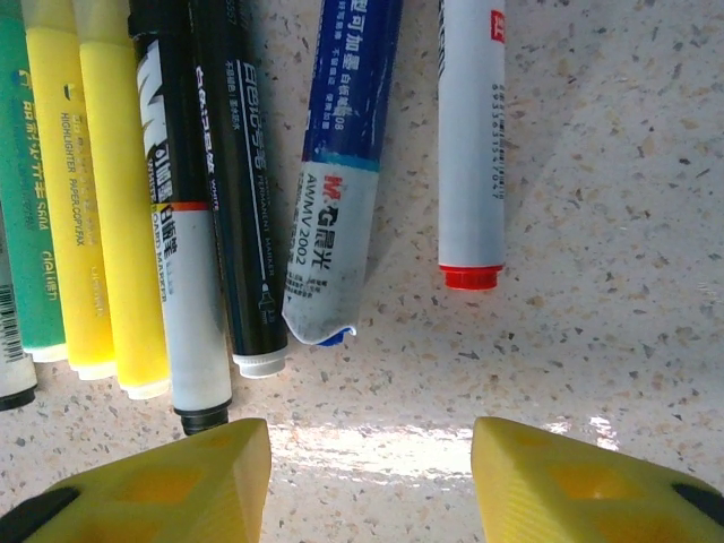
> With x counting up from the image's left edge, would assigning the green pen @ (26, 215)'s x to the red-ended pen @ (471, 23) by mistake give an x that is too small or too large?
Too small.
> If the image were spun half a turn in its own plane, would the red-ended pen @ (471, 23) lie to the right or left of the green pen @ (26, 215)?
Left.
